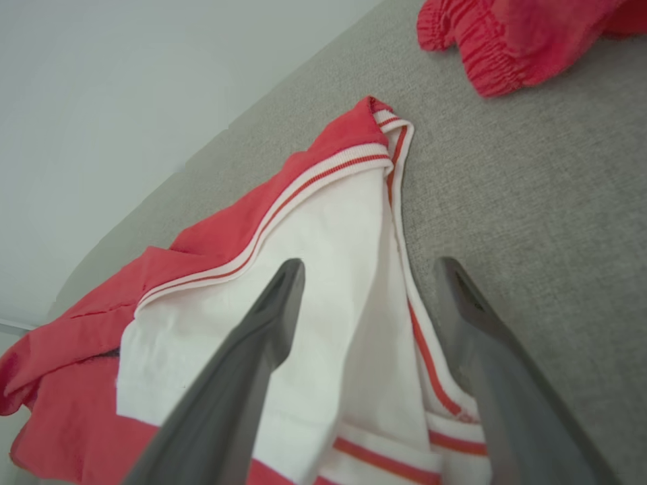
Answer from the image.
The camera sees the white panel at (331, 236) at a depth of 14.6 centimetres.
In camera coordinates, point (585, 173) has a depth of 10.2 centimetres.
In this image, the depth of point (493, 377) is roughly 6.6 centimetres.
Between point (48, 21) and point (528, 292), the one that lies farther from the camera is point (48, 21).
The depth of point (517, 273) is 10.4 centimetres.
Measured point to point, the white panel at (331, 236) and point (397, 396) are 7.0 centimetres apart.
Of the pair point (300, 232) and point (397, 396), the one farther out is point (300, 232).
